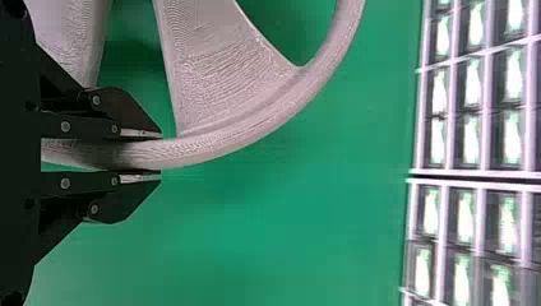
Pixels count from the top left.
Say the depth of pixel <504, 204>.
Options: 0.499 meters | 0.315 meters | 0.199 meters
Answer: 0.315 meters
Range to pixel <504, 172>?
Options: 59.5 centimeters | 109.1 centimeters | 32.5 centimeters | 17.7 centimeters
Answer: 32.5 centimeters
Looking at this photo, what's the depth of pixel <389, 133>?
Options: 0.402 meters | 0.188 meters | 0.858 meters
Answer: 0.402 meters
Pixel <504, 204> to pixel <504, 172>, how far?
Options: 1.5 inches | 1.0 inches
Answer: 1.5 inches
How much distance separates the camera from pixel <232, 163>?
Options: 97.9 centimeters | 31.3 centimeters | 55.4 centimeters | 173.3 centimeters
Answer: 31.3 centimeters
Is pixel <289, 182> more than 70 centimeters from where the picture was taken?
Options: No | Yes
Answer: No
